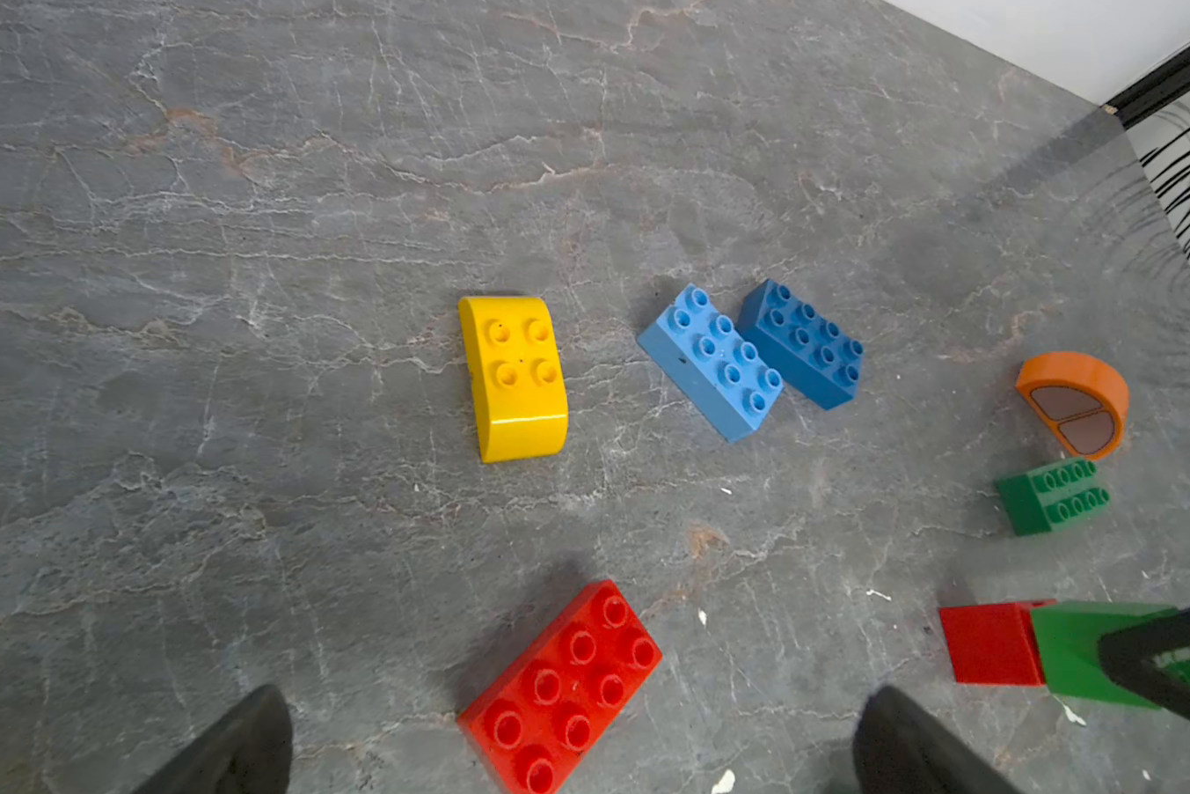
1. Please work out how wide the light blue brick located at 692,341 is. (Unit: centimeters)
3.6 cm or so.
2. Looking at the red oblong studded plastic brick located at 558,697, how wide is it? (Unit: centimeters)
3.5 cm wide.
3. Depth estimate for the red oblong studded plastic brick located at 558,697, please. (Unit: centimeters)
Around 18.3 cm.
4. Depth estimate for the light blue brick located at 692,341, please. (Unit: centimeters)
The light blue brick located at 692,341 sits about 26.3 cm away.
